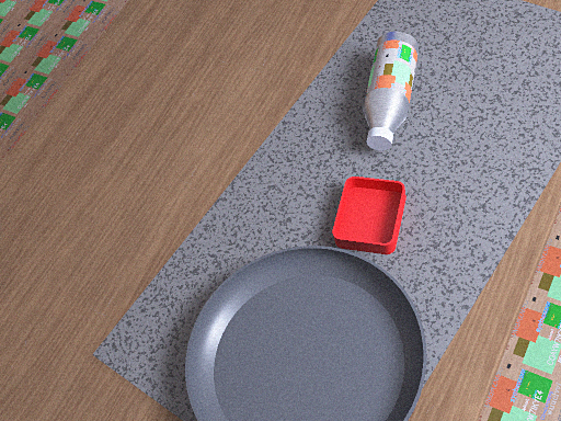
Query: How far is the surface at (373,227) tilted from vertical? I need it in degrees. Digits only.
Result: 90
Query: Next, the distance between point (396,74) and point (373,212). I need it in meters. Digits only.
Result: 0.176
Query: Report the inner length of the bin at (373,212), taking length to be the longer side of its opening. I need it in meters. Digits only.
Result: 0.081
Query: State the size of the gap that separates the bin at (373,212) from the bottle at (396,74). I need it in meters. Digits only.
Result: 0.047
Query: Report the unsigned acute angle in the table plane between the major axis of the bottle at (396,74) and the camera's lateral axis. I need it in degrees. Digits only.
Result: 77
